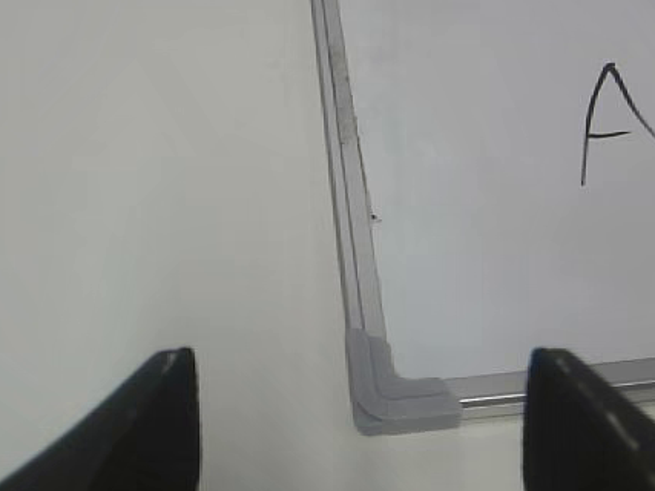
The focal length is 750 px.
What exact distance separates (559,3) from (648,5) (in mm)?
56

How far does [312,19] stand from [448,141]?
14.6cm

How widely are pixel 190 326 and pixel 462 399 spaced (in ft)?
0.46

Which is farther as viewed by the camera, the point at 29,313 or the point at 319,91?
the point at 319,91

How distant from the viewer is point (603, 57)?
1.527 feet

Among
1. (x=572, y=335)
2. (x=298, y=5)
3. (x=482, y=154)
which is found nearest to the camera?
(x=572, y=335)

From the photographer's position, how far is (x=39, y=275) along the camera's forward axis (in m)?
0.41

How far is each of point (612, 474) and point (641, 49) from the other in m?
0.44

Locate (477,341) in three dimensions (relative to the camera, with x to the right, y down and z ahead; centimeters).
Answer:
(7.2, 4.6, 36.5)

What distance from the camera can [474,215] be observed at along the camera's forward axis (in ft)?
1.33

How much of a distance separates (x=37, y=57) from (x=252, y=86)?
15.4 cm

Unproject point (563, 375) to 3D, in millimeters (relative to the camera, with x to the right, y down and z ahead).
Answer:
(34, 19, 110)

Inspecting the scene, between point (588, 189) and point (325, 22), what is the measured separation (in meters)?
0.21

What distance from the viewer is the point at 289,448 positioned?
1.134 ft

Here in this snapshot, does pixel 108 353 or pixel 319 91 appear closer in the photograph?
pixel 108 353

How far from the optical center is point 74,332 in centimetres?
38.8

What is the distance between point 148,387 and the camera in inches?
4.20

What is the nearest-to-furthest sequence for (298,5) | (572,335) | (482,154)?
1. (572,335)
2. (482,154)
3. (298,5)

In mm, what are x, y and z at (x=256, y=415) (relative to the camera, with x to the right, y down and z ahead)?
(-33, 78, 356)

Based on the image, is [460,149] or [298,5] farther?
[298,5]

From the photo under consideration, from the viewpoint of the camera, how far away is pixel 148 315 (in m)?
0.39

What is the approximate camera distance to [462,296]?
14.90 inches

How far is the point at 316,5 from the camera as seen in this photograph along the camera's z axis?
516 millimetres
